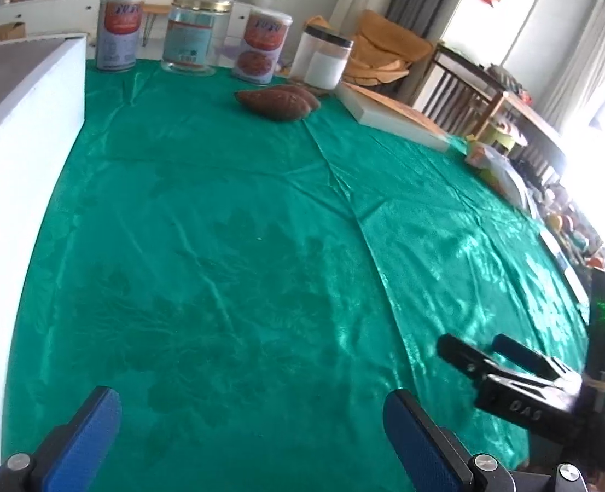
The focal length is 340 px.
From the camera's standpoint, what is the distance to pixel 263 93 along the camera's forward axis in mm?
391

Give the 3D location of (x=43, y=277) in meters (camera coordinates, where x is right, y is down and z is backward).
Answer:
(-0.161, 0.014, -0.166)

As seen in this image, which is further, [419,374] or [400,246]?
[400,246]

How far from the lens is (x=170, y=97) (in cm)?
37.6

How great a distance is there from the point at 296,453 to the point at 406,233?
0.821ft

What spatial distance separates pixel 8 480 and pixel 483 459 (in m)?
0.119

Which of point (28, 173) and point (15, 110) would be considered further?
point (28, 173)

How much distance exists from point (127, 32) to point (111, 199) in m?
0.310

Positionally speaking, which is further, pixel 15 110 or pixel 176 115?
pixel 176 115

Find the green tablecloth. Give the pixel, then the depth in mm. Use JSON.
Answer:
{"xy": [233, 241], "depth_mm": 245}

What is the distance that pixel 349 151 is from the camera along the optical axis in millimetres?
426

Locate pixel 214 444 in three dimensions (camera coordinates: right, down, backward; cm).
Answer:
(-4.2, 10.0, -14.6)

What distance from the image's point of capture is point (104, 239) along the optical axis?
8.00 inches

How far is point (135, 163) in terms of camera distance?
267 millimetres

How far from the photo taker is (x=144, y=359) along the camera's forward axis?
161 millimetres

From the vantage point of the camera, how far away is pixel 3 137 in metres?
0.115

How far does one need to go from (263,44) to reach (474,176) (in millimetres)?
451

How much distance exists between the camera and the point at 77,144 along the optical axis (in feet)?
0.852
